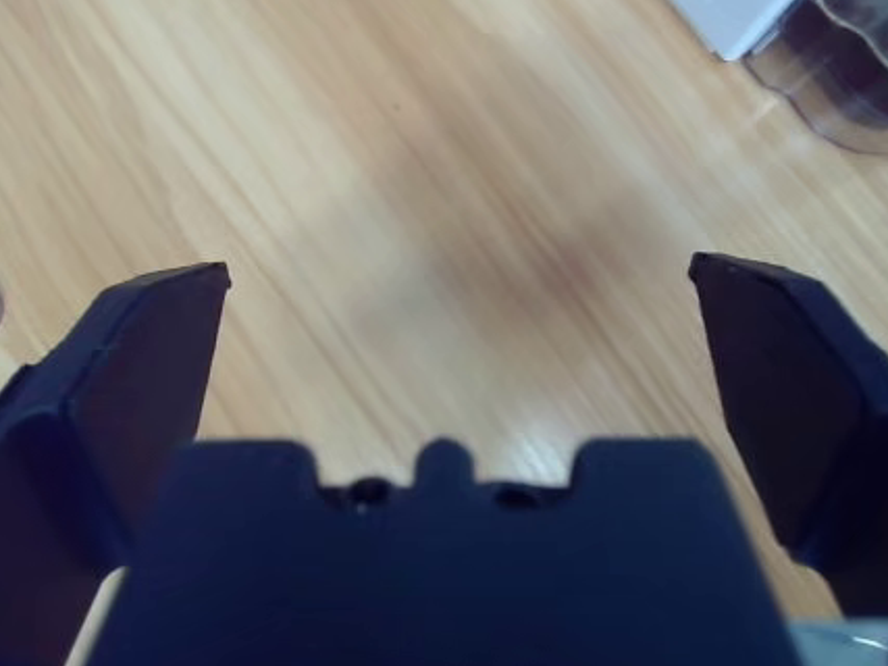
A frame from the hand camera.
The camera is 22.4 cm above the table.
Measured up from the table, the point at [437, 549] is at 17.4 cm.
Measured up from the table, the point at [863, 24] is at 5.2 cm.
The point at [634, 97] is 0.0 cm above the table.
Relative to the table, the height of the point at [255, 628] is 17.9 cm.
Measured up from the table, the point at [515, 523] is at 17.2 cm.
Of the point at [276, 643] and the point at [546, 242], the point at [276, 643] is higher.
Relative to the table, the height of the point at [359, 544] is 17.4 cm.
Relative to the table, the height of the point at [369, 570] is 17.6 cm.
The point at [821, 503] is 13.9 cm above the table.
